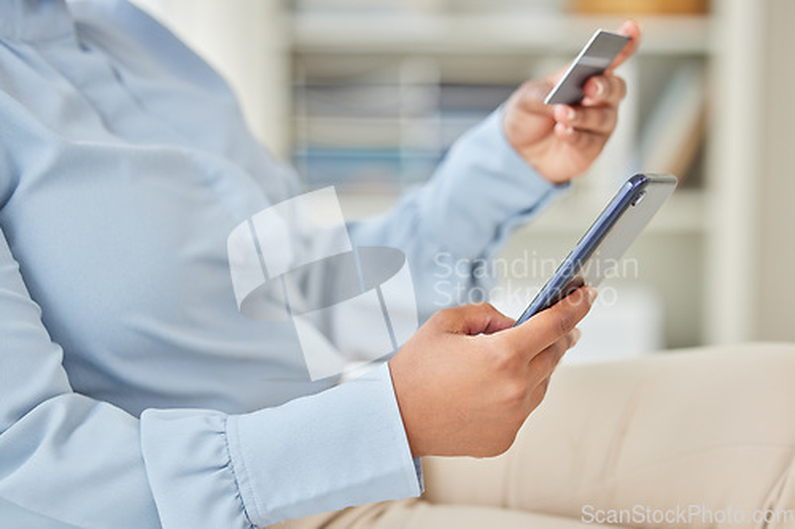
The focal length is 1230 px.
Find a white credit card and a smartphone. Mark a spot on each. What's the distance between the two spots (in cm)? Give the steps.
White credit card: pixel (587, 67), depth: about 99.3 cm
Smartphone: pixel (606, 239), depth: about 82.3 cm
Difference across the image: about 14.3 cm
Depth difference = 99.3 - 82.3 = 17.0 cm
Straight-line distance = sqrt(difference across the image^2 + depth difference^2) = sqrt(14.3^2 + 17.0^2) = 22.2 cm
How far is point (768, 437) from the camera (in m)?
0.85
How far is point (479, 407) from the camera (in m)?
0.78
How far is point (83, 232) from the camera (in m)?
0.85
